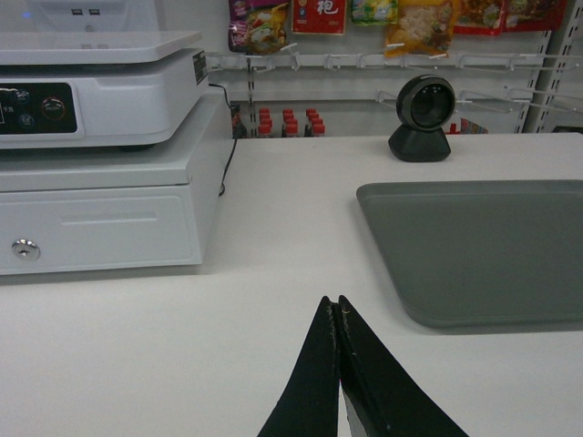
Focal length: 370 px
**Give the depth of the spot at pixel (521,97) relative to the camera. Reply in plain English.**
1169 mm or so.

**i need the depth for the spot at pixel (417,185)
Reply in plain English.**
I'd estimate 495 mm.

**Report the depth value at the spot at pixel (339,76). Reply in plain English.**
Looks like 1117 mm.

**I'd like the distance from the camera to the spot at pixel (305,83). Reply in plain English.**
It's about 1123 mm away.

